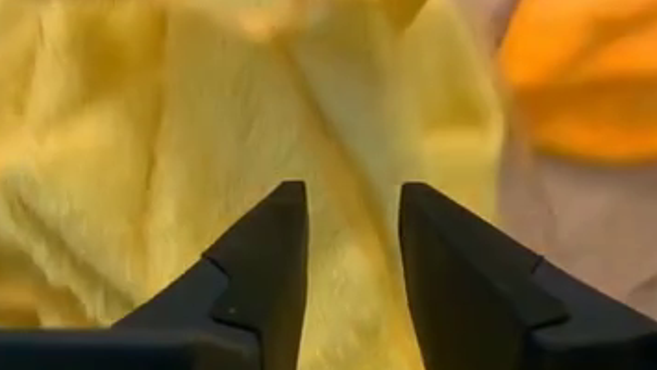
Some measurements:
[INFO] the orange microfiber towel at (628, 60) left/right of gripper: right
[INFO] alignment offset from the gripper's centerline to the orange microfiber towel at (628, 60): 15.1 cm to the right and 2.4 cm down
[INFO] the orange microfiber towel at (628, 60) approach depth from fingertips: 19.3 cm
